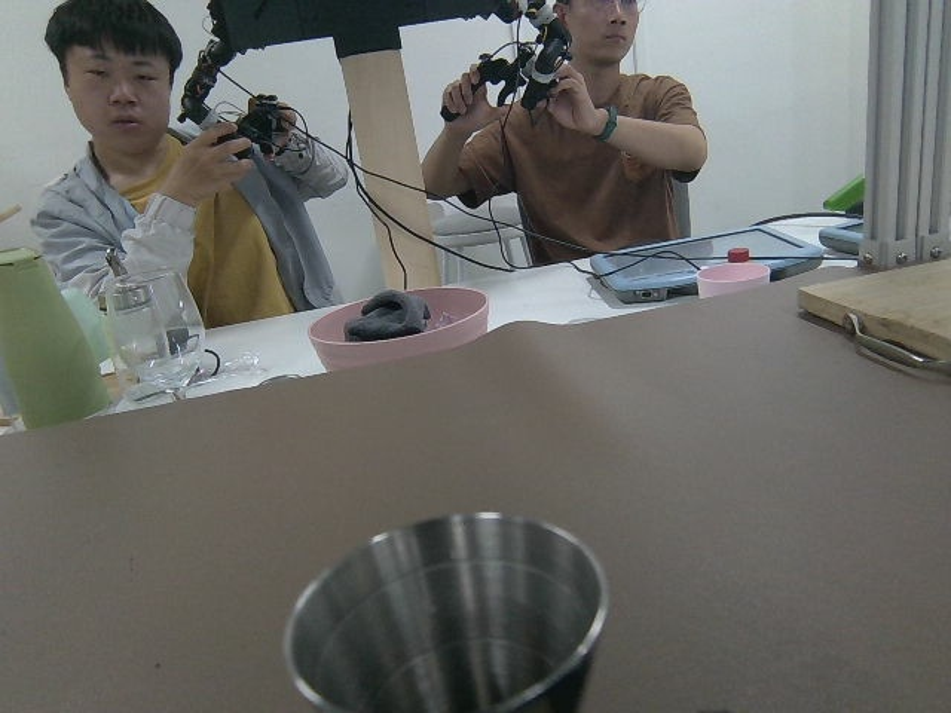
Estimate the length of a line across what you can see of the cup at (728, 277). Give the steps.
Physical size ~ 8.1 cm
Edges: (698, 283), (768, 270)
Size in the image = sqrt((768 - 698)**2 + (283 - 270)**2) = 71 px
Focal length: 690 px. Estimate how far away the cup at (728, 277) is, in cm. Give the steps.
Depth = focal length * physical size / size in the image = 690 * 8.1 / 71 = 78.7 cm
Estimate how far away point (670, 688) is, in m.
0.224
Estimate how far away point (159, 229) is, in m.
1.136
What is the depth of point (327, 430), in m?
0.463
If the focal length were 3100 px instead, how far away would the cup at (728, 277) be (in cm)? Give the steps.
Depth = focal length * physical size / size in the image = 3100 * 8.1 / 71 = 353.7 cm
